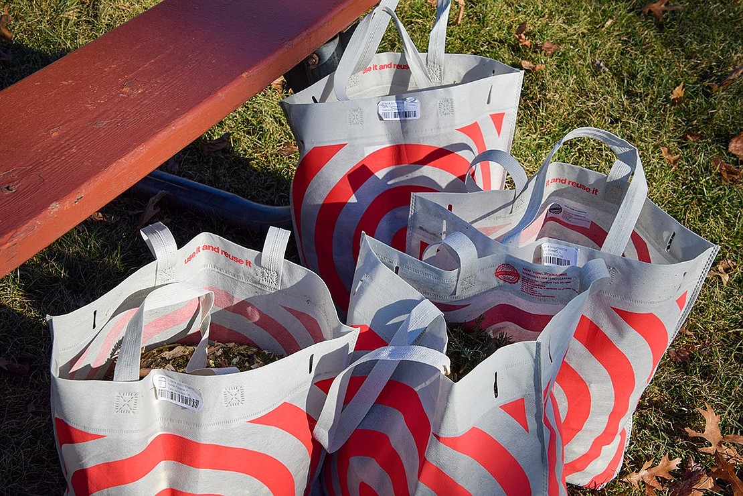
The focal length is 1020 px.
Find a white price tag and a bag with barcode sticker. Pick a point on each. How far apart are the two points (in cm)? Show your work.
White price tag: at (177, 393), depth ≈ 115.6 cm
Bag with barcode sticker: at (608, 315), depth ≈ 133.1 cm
Difference in the image plane ≈ 53.3 cm
Depth difference = 133.1 - 115.6 = 17.5 cm
Distance = √(difference in the image plane² + depth difference²) = √(53.3² + 17.5²) = 56.1 cm
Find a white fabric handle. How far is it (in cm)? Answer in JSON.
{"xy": [377, 379], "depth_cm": 122.9}
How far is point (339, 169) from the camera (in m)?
1.498
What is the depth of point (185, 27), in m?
1.416
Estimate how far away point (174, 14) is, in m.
1.441
